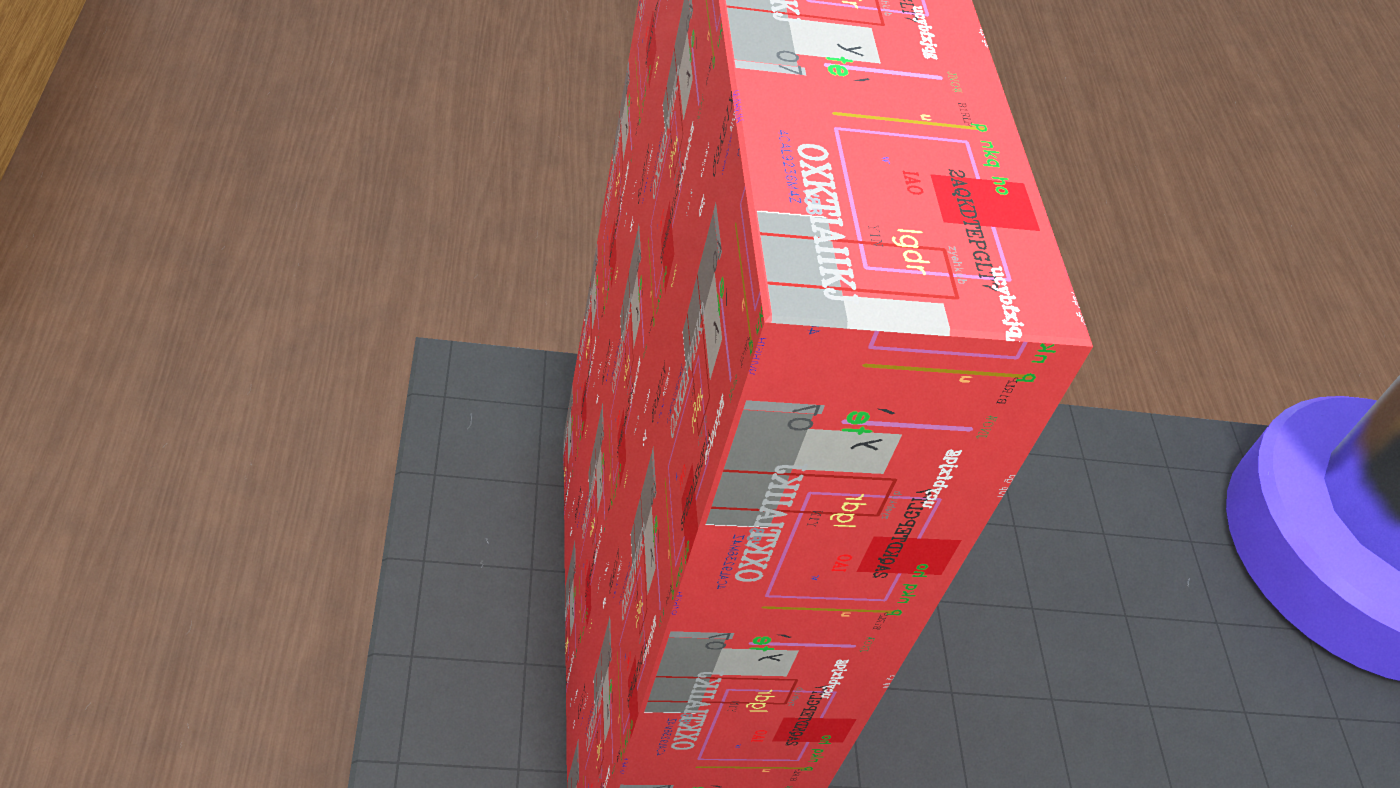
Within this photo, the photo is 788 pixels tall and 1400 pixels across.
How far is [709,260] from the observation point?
0.247 meters

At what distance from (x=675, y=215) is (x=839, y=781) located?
0.239 m

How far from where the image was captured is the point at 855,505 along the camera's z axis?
0.786ft

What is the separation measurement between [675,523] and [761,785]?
0.098 meters

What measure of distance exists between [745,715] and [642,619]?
0.104ft

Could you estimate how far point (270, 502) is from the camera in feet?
5.116

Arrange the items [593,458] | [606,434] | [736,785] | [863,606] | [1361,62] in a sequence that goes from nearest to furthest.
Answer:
[863,606]
[736,785]
[606,434]
[593,458]
[1361,62]

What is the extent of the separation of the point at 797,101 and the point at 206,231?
172.8 cm

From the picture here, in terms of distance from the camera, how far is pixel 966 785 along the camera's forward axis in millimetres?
458

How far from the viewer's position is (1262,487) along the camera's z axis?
53.1 cm

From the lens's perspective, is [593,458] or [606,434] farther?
[593,458]

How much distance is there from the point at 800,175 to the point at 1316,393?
79.17 inches

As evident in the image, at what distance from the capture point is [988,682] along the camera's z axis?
1.595 feet

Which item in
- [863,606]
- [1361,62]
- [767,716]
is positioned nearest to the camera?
[863,606]

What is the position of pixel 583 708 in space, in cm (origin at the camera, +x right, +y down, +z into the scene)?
(-3.5, 9.4, 39.9)

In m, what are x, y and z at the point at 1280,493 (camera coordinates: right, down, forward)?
(0.227, 0.039, 0.525)

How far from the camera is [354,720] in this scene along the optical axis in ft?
4.617

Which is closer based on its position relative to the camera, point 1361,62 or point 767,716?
point 767,716

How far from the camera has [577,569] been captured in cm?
44.0

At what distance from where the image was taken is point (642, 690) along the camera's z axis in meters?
0.292

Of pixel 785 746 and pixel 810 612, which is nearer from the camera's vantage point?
pixel 810 612

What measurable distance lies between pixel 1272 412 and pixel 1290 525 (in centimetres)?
157.9

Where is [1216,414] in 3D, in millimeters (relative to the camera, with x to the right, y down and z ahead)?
(750, 30, 1947)
